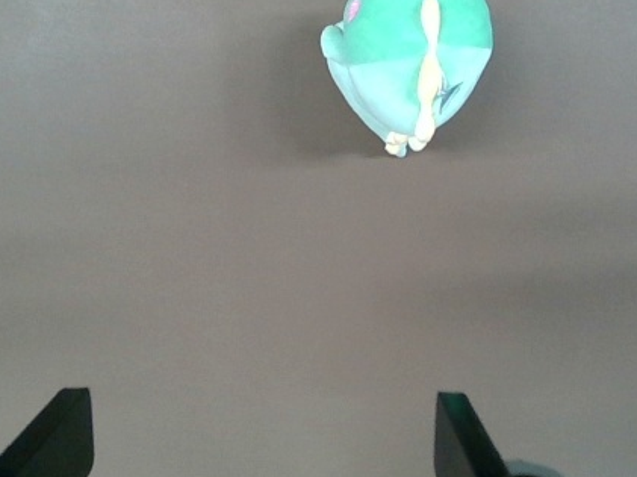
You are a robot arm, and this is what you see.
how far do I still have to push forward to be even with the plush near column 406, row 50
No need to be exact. 9 in.
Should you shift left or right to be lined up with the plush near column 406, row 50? Right.
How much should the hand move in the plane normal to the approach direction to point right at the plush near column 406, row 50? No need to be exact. Right 3 in, then up 5 in.
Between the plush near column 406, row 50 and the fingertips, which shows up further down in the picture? The fingertips.
